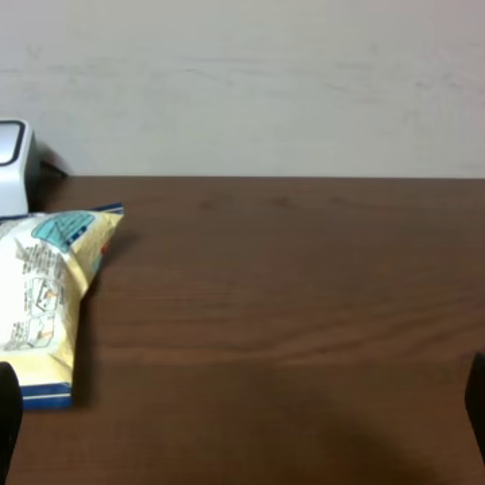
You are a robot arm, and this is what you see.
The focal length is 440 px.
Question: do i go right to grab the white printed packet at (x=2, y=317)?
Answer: no

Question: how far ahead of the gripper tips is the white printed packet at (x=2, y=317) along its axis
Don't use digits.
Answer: eighteen centimetres

